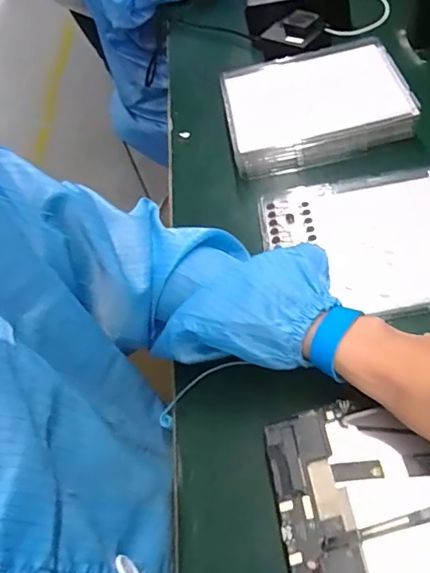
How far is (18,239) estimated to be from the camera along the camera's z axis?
1.081 ft

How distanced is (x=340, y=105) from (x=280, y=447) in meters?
0.45

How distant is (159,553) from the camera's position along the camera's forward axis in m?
0.36

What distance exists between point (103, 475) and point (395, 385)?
0.18 m

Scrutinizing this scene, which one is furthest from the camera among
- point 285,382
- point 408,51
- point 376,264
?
point 408,51

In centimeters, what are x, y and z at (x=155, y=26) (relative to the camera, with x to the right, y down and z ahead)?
(-10.5, -48.8, 96.0)

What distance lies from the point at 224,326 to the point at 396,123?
0.33 meters

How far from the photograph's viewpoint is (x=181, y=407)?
432mm

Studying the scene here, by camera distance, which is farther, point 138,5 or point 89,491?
point 138,5

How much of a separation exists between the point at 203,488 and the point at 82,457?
0.409ft

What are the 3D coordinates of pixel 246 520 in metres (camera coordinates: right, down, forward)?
(0.026, 0.167, 0.388)

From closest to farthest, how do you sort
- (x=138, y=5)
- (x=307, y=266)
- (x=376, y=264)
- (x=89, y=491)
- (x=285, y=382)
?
(x=89, y=491), (x=307, y=266), (x=285, y=382), (x=376, y=264), (x=138, y=5)

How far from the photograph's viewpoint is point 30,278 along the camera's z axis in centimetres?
33.8

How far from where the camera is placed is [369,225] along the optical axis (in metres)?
0.49

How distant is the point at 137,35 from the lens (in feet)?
3.27

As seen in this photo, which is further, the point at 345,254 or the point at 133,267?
the point at 345,254

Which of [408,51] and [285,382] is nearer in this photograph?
[285,382]

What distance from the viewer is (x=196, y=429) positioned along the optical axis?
423 millimetres

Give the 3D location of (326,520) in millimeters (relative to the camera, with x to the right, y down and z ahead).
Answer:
(75, 151, 340)

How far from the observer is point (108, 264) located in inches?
15.24

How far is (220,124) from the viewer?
2.169 feet

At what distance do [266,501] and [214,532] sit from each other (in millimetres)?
41

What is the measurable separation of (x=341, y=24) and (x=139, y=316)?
542mm
